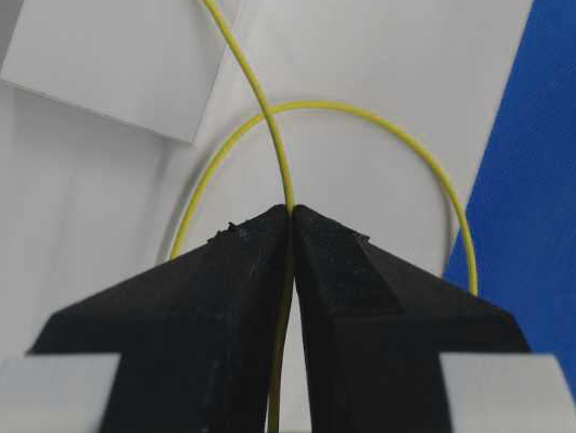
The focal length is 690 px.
<question>Which object lies further away from the lens, the surface at (385,353) or the surface at (253,115)?</question>
<answer>The surface at (253,115).</answer>
<question>Which object lies further away from the lens, the surface at (498,151) or the surface at (85,320)?</question>
<answer>The surface at (498,151).</answer>
<question>At what distance from the camera does the surface at (314,72) appear?</question>
<answer>Approx. 21.1 centimetres.</answer>
